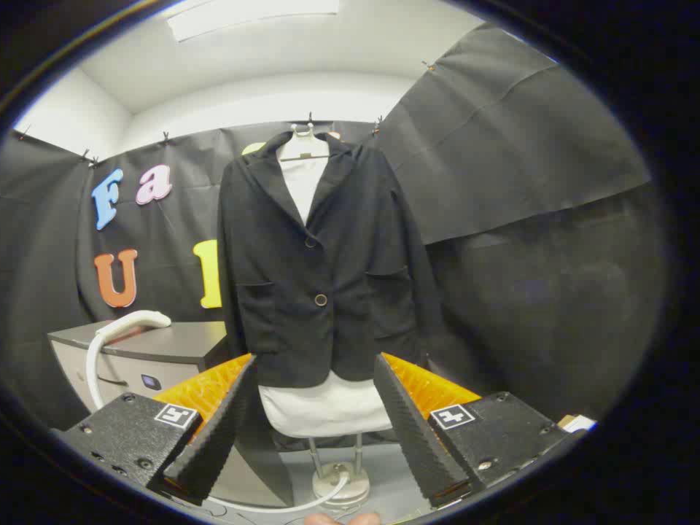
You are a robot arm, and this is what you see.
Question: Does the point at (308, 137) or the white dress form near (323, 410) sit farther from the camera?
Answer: The point at (308, 137).

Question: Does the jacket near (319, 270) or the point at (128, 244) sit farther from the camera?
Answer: The point at (128, 244).

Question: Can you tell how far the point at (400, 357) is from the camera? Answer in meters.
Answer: 0.413 m.

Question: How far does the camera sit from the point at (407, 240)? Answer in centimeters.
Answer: 49.8 cm.

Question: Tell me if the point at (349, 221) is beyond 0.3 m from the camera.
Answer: Yes.

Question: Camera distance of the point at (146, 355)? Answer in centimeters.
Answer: 26.2 cm.

